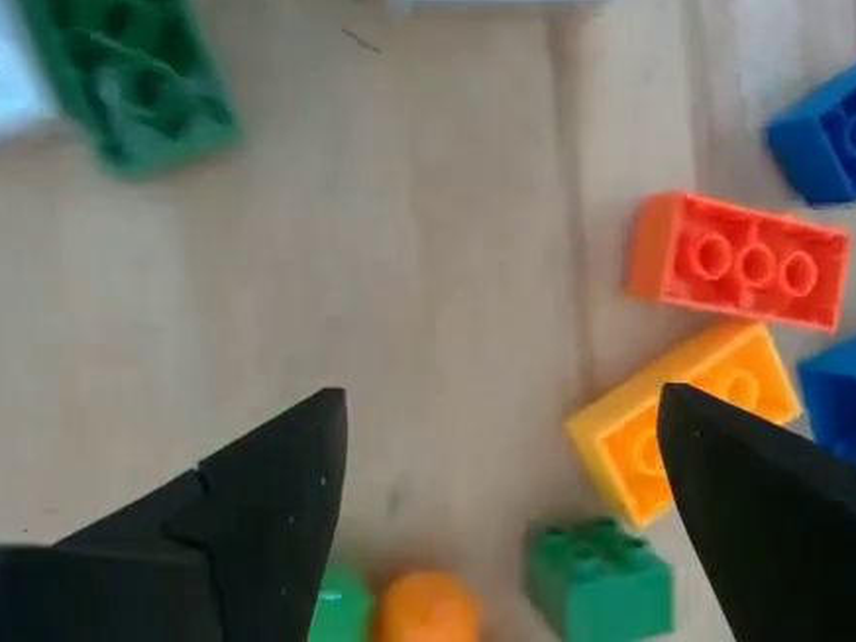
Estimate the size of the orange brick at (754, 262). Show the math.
Physical size ≈ 6.6 cm
Edges: (632, 240), (844, 279)
Size in the image = √((844 − 632)² + (279 − 240)²) = 216 px
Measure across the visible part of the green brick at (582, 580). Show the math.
Physical size ≈ 4.0 cm
Edges: (527, 580), (672, 580)
Size in the image = 672 − 527 = 145 px
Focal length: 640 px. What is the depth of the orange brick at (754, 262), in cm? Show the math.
Depth = focal length × physical size ÷ size in the image = 640 × 6.6 ÷ 216 = 19.6 cm
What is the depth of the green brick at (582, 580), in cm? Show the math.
Depth = focal length × physical size ÷ size in the image = 640 × 4.0 ÷ 145 = 17.7 cm
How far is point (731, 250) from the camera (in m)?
0.186
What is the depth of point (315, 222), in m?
0.173
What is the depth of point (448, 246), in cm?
18.3
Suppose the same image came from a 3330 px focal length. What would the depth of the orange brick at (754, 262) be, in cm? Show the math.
Depth = focal length × physical size ÷ size in the image = 3330 × 6.6 ÷ 216 = 101.8 cm
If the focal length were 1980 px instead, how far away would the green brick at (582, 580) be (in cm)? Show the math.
Depth = focal length × physical size ÷ size in the image = 1980 × 4.0 ÷ 145 = 54.6 cm
